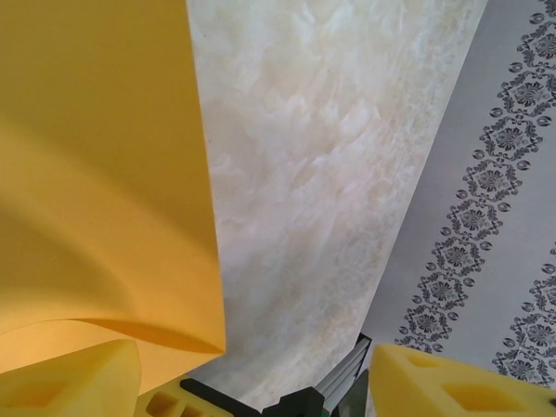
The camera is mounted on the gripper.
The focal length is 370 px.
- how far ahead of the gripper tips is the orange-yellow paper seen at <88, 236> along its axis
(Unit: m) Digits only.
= 0.037
